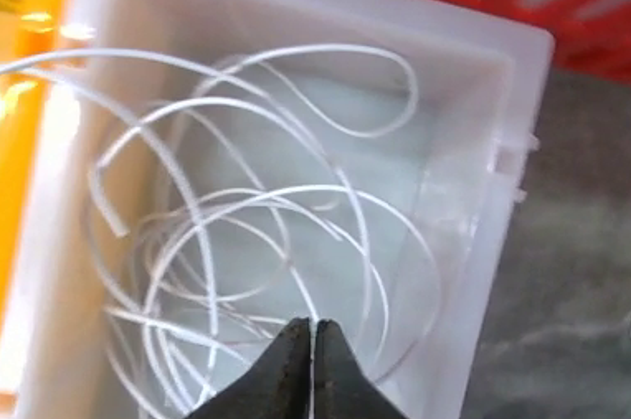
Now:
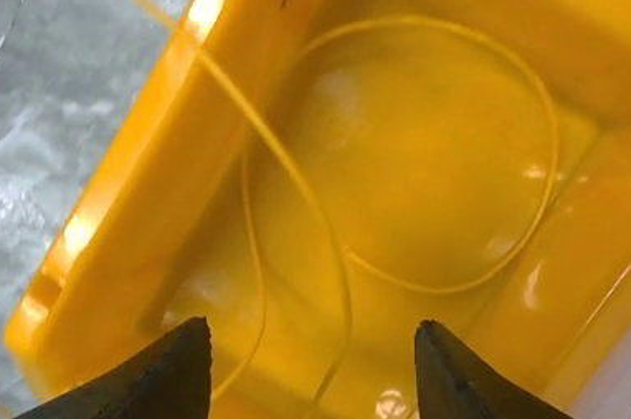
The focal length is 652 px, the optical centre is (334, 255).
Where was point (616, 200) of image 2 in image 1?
hidden
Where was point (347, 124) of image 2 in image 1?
out of view
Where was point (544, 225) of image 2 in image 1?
hidden
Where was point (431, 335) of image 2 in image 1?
on the gripper
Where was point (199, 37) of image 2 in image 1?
out of view
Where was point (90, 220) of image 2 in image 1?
out of view
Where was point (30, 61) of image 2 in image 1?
out of view
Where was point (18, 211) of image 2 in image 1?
out of view
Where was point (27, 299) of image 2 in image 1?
out of view
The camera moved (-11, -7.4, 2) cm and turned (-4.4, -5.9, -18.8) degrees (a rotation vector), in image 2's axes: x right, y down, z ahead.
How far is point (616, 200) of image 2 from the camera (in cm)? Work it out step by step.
In image 1: hidden, so can't triangulate
Depth ~ 17.0 cm
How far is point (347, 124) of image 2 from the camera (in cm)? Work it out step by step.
In image 1: out of view, so can't triangulate
Depth ~ 21.4 cm
